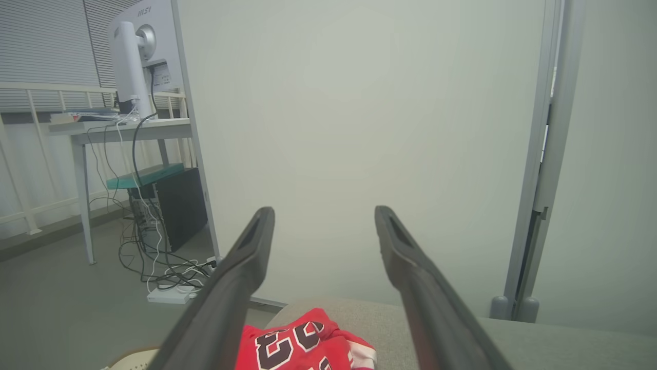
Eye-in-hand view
[INFO] the desk depth estimate: 93.4 centimetres
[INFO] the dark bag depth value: no dark bag in view
[INFO] garment (x, y): (303, 347)
[INFO] the surface at (152, 73) camera depth: 105.9 centimetres
